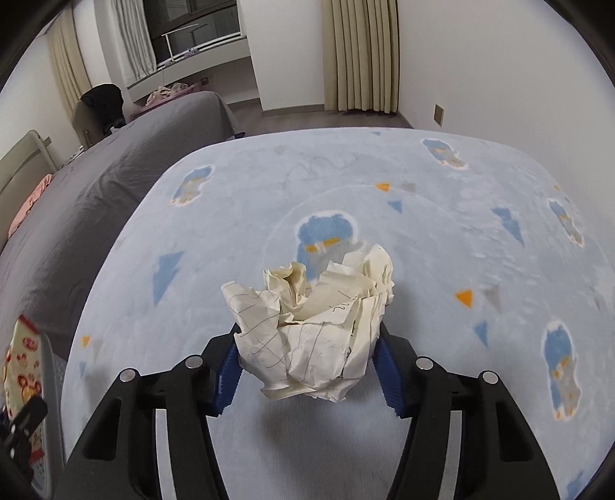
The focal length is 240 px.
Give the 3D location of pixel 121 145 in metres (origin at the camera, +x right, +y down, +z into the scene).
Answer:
(-0.586, -0.363, 0.492)

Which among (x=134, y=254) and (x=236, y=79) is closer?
(x=134, y=254)

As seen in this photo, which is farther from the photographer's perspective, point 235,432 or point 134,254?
point 134,254

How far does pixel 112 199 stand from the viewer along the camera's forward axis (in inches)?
16.05

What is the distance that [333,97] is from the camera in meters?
1.378

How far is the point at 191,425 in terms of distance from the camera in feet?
0.150

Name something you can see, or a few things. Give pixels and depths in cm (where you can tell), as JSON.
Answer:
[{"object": "wrapper", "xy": [21, 362]}, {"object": "light blue rug", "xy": [423, 239], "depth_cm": 17.7}]

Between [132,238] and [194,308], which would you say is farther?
[132,238]

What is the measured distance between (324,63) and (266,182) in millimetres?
1574

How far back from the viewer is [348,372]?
90 mm

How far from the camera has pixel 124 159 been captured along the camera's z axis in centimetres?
43.9

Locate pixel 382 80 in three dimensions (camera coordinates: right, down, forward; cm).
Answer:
(50.1, -124.1, 120.1)

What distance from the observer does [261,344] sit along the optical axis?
0.090 m

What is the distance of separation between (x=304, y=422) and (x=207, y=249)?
159mm

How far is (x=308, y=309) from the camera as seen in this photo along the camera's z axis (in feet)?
0.348

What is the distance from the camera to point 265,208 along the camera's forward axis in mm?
220

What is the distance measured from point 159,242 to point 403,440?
0.879 feet

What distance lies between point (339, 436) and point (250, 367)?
0.220ft
